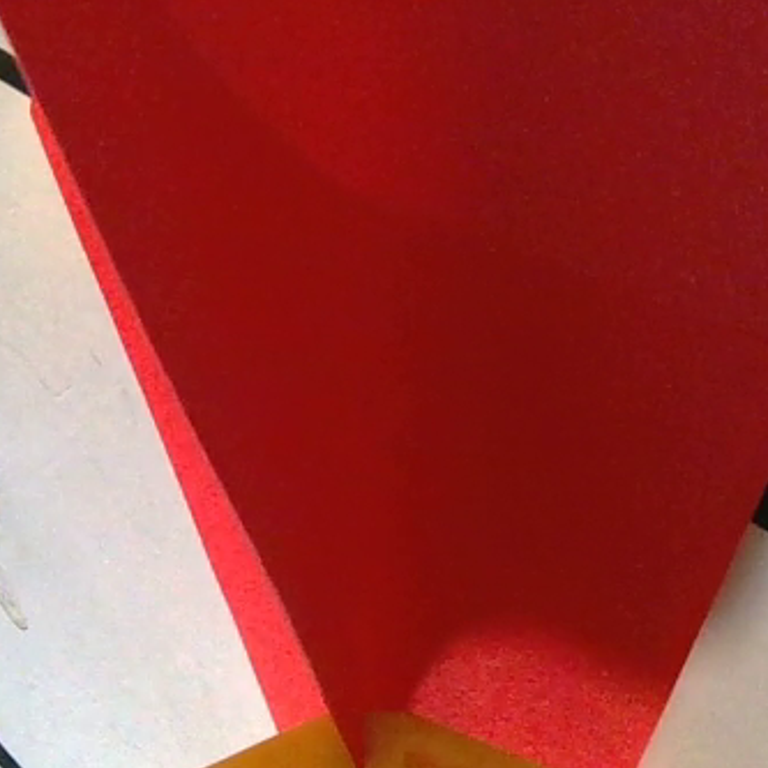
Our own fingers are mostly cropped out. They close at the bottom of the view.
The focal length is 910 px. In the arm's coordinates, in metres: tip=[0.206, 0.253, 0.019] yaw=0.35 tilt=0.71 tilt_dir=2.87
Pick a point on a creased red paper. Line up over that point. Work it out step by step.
Creased red paper: pixel (524, 257)
Where the gripper would land: (407, 730)
Gap right in the picture ≈ 0.016 m
Gap up in the picture ≈ 0.050 m
Picture right, in the arm's axes = (cos(yaw), sin(yaw)) = (cos(0.35), sin(0.35)) = (0.939, 0.343)
Picture up, in the arm's axes = (-sin(yaw), cos(yaw)) = (-0.343, 0.939)
Move = gap right × picture right + gap up × picture up = 0.016 × (0.939, 0.343) + 0.050 × (-0.343, 0.939) = (-0.002, 0.052) m
New position = tip + move = (0.206, 0.253) + (-0.002, 0.052) = (0.204, 0.305) m
Distance to move = √((-0.002)² + 0.052²) = 0.052 m
Already lined up (within 0.02 m)? 0.052 ≥ 0.02, so no
